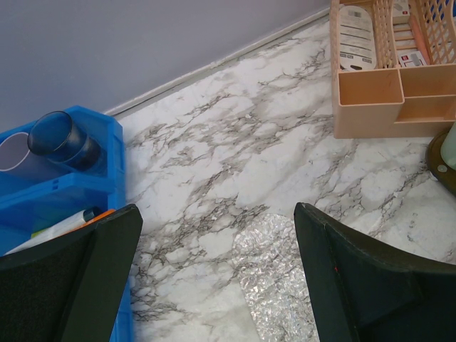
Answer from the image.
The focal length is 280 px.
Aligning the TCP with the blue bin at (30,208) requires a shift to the left.
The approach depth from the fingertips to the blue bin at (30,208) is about 17 cm.
